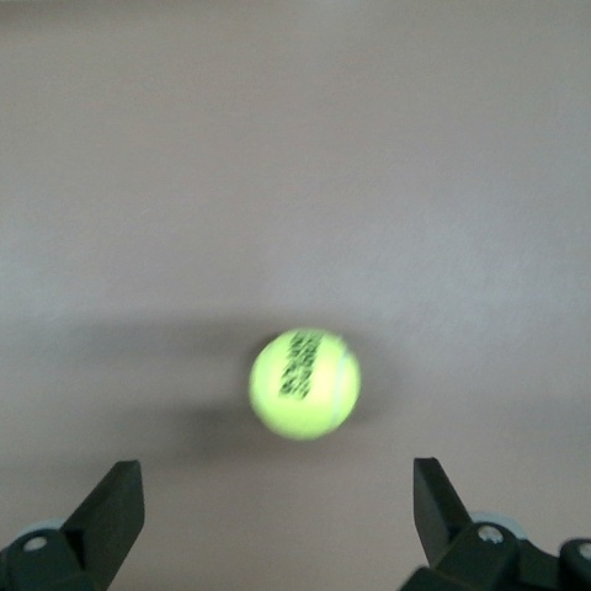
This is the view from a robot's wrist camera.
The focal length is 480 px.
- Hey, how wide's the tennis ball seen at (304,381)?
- 0.069 metres.
